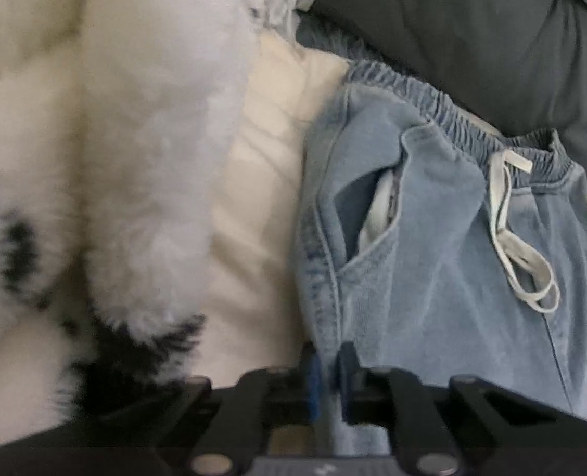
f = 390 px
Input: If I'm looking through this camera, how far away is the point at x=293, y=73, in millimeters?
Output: 220
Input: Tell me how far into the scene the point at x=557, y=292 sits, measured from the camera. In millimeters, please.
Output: 244
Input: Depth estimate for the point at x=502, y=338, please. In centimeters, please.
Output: 22
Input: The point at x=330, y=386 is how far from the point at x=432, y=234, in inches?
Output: 5
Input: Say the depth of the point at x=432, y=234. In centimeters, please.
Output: 21
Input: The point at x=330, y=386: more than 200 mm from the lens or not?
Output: No.
